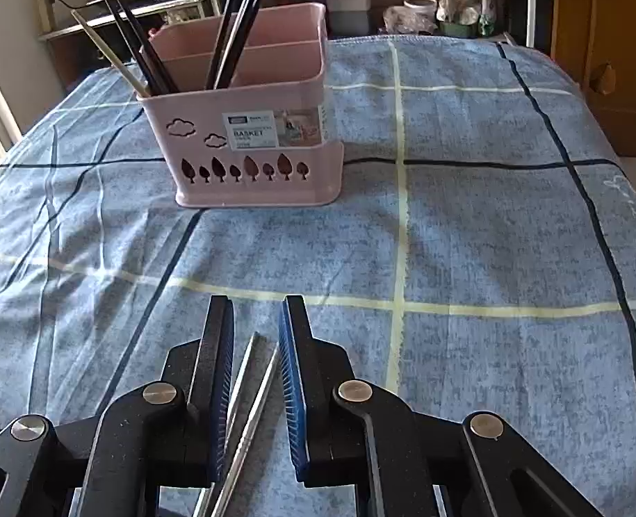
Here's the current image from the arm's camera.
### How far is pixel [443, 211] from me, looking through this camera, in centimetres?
Around 31.6cm.

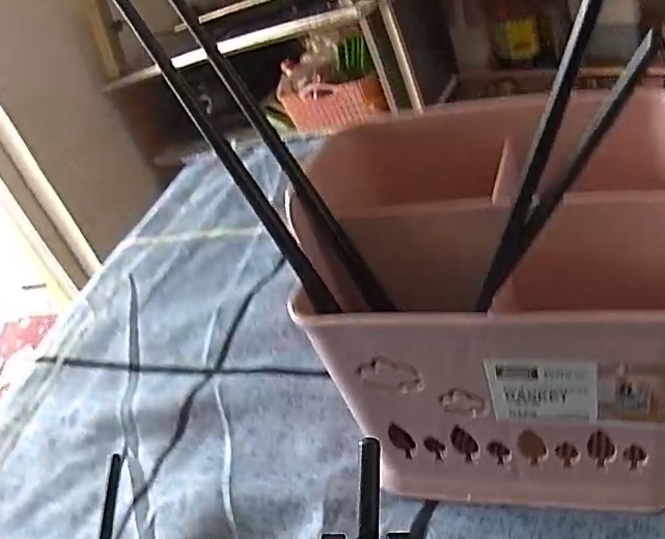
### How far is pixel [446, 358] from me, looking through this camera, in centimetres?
Around 21.5cm.

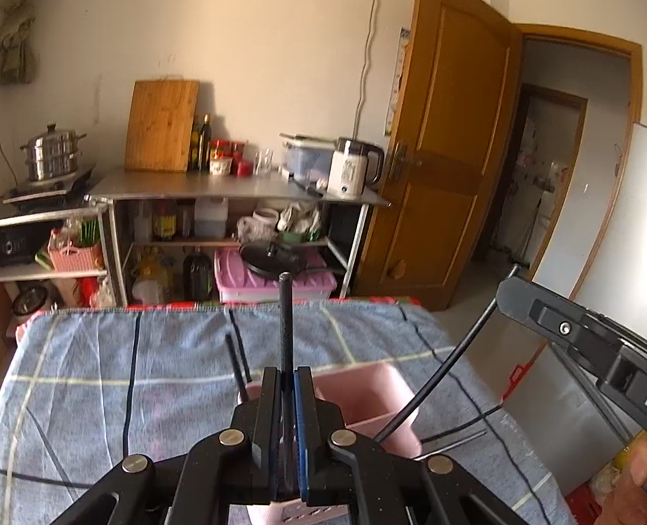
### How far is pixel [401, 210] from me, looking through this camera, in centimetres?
Around 147.8cm.

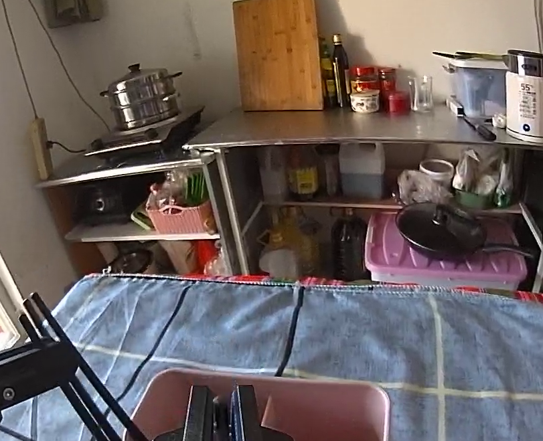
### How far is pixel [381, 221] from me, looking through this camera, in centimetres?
Around 142.0cm.

